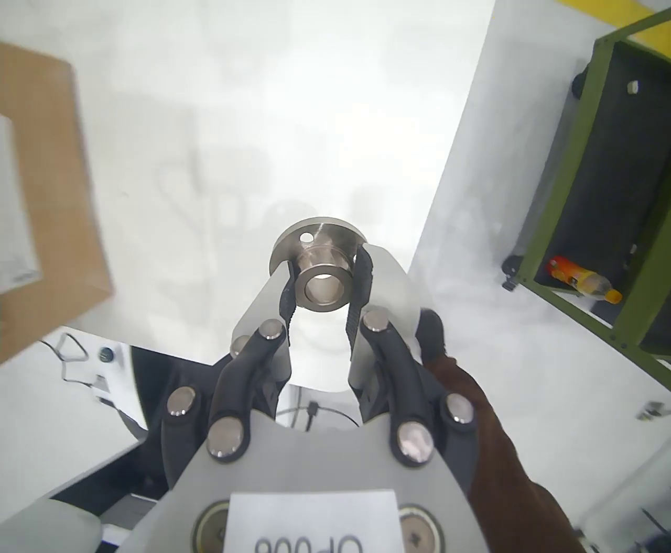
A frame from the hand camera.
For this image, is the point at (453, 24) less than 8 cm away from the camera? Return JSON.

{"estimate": false}

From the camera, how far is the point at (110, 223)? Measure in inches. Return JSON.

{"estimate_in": 10.1}

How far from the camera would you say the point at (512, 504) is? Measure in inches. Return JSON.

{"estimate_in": 15.6}

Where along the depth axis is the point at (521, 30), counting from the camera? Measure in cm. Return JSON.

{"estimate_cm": 61.4}

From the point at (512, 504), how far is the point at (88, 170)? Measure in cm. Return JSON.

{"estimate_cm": 78.3}

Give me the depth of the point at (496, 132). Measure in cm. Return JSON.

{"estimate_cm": 71.8}

